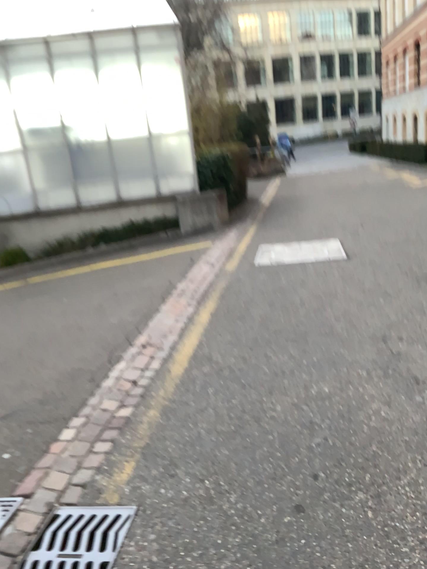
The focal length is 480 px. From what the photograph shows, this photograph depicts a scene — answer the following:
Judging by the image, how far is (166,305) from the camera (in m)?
4.62

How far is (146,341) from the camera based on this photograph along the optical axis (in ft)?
12.5

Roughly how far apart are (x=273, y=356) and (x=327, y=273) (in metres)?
1.92

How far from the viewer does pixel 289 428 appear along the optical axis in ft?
7.95

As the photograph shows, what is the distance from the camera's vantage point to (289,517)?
1856 mm

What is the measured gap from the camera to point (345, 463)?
2.11 meters

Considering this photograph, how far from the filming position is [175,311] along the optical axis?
441 centimetres

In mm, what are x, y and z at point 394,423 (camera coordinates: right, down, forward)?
(879, 675, 2331)

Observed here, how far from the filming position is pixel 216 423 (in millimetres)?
2550

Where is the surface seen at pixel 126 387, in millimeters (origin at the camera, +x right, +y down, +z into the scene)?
(-556, 663, 3073)

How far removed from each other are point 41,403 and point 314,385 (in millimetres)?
1690

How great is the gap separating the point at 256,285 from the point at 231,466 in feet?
9.24

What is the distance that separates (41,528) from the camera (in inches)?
77.8

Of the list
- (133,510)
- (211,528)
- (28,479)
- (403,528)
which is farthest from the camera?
(28,479)

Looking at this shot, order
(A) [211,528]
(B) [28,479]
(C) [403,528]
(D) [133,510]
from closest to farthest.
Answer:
(C) [403,528] < (A) [211,528] < (D) [133,510] < (B) [28,479]

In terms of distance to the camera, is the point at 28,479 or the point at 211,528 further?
the point at 28,479

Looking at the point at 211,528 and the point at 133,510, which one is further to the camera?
the point at 133,510

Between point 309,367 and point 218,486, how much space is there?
3.85ft

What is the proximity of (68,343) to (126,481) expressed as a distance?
6.67ft

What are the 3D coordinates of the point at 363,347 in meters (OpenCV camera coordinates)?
(1.00, 0.42, 3.19)

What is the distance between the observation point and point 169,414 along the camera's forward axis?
8.86 ft

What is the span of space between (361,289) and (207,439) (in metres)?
2.48

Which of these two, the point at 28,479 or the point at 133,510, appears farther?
the point at 28,479
